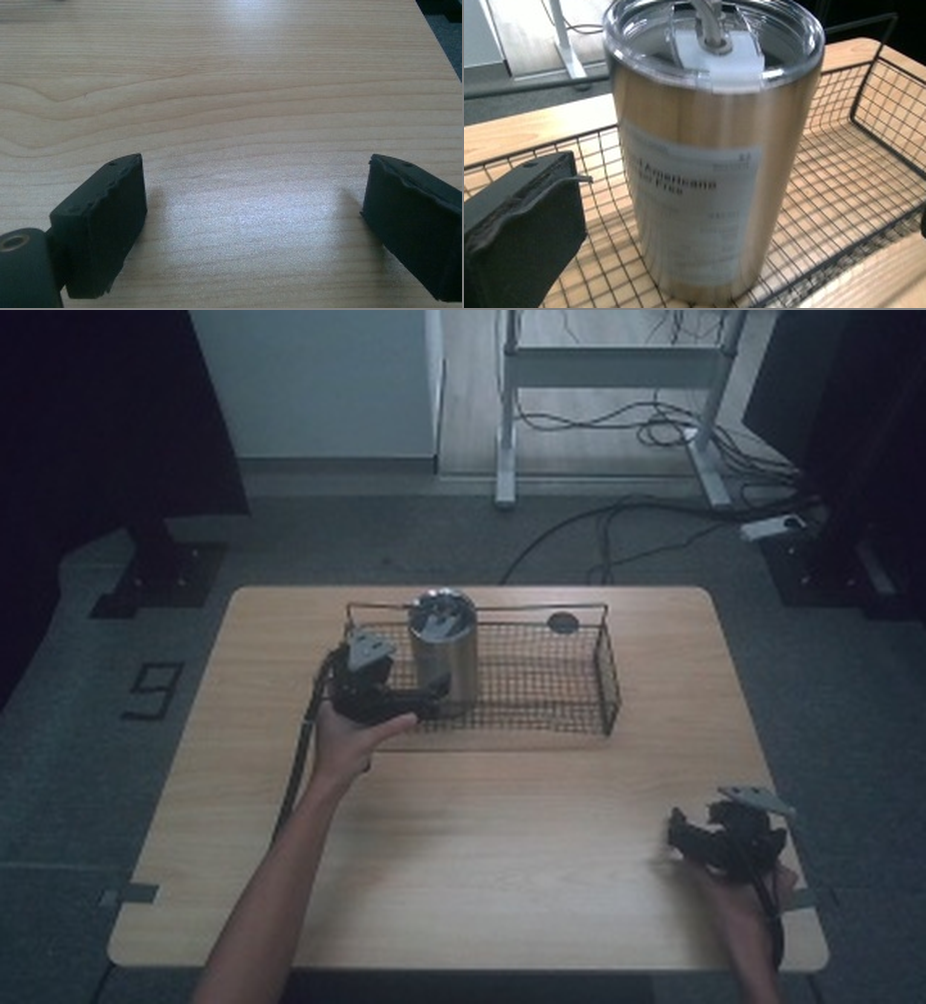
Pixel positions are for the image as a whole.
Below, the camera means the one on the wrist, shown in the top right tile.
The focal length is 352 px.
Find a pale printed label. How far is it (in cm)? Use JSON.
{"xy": [690, 210], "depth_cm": 15.6}
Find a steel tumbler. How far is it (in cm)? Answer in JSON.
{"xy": [712, 145], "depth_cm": 13.0}
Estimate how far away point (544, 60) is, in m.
1.564
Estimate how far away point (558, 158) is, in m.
0.082
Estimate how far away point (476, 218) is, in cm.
6.0
